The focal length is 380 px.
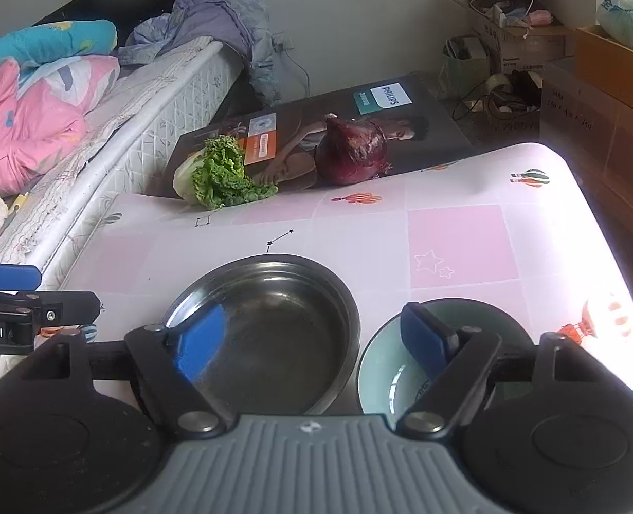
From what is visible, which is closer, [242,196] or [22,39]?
[242,196]

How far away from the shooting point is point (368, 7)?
1.411m

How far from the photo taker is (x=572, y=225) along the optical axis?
33.9 cm

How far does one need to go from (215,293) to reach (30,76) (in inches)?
39.70

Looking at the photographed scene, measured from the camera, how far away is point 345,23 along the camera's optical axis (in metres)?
1.475

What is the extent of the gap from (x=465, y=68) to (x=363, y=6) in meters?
0.537

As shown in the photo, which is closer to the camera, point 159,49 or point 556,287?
point 556,287

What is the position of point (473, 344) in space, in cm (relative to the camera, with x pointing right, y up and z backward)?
(3.8, -2.2, -8.6)

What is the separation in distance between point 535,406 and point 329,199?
419 millimetres

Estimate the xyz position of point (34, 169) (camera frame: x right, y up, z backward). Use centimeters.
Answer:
(-60.1, 16.9, -64.3)

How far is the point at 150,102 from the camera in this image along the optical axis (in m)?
0.842

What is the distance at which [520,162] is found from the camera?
42.2cm

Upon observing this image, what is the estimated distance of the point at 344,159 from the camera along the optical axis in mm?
485

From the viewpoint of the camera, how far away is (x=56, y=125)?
709 mm

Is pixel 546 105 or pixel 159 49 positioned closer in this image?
pixel 546 105

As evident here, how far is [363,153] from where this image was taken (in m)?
0.478

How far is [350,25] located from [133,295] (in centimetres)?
154.9

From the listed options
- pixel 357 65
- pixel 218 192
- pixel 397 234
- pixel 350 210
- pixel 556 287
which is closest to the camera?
pixel 556 287

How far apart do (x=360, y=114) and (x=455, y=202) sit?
35.6 centimetres

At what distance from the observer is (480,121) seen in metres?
1.296

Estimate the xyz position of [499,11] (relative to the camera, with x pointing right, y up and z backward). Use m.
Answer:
(0.665, 0.859, -1.060)

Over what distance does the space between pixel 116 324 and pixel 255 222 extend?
0.661 feet

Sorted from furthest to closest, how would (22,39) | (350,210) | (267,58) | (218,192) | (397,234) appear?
1. (267,58)
2. (22,39)
3. (218,192)
4. (350,210)
5. (397,234)
